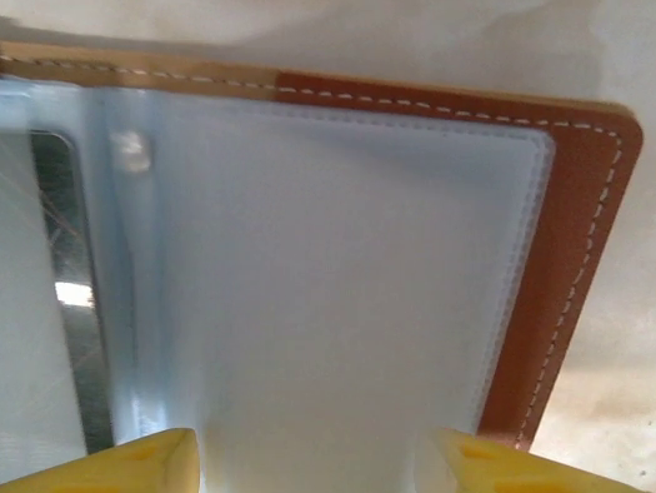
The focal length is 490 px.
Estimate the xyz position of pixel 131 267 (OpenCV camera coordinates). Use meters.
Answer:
(-0.036, 0.004, 0.088)

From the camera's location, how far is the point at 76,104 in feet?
0.244

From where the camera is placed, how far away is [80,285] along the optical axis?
85mm

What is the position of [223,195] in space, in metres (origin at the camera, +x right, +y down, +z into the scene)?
(-0.018, -0.009, 0.083)

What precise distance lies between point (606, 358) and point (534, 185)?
5.1 centimetres

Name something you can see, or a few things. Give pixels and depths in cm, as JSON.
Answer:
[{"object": "sleeve", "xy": [330, 274], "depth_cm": 9.0}]

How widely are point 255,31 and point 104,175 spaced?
34 mm

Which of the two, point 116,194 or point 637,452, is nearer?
point 116,194

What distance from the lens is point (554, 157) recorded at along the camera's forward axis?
84 mm

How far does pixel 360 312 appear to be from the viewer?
9.3 centimetres

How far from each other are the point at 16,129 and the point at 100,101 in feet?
0.044

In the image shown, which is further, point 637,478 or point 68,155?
point 637,478

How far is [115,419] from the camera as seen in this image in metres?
0.097

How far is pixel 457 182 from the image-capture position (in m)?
0.085

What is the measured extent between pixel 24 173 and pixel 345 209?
5.3 cm

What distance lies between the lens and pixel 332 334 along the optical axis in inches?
3.71

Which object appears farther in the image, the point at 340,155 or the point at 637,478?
the point at 637,478

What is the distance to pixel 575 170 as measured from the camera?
0.279ft
